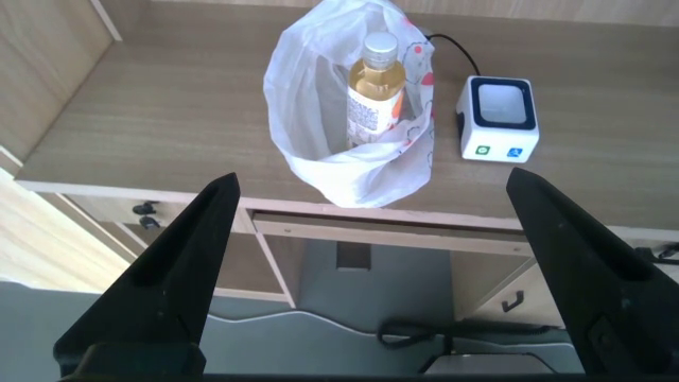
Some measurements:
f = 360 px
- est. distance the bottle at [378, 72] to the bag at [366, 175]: 11.9 centimetres
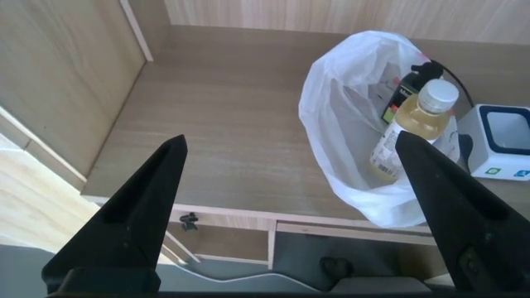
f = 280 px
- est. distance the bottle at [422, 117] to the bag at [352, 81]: 23.5 centimetres
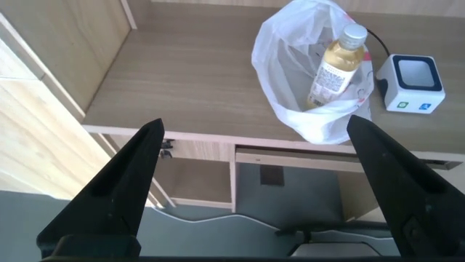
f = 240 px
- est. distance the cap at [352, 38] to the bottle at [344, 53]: 2.7 centimetres
